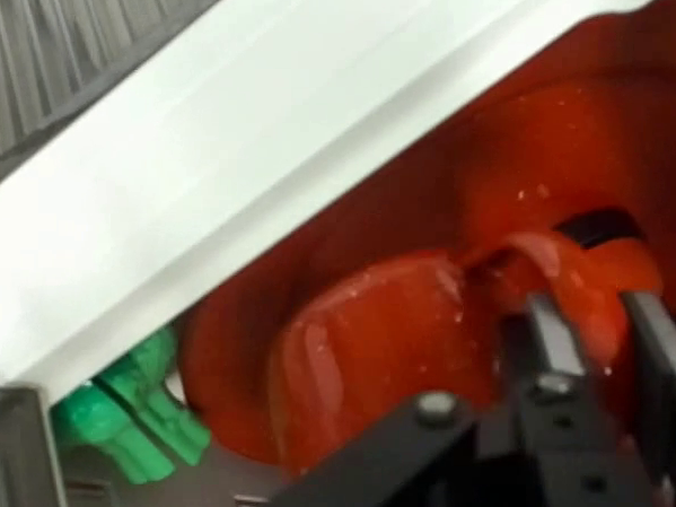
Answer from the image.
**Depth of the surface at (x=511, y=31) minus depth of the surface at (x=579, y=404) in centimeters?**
6.5

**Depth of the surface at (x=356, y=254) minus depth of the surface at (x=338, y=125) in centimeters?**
8.0

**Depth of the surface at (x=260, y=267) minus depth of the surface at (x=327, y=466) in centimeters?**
14.9

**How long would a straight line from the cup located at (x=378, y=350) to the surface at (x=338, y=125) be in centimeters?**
5.6

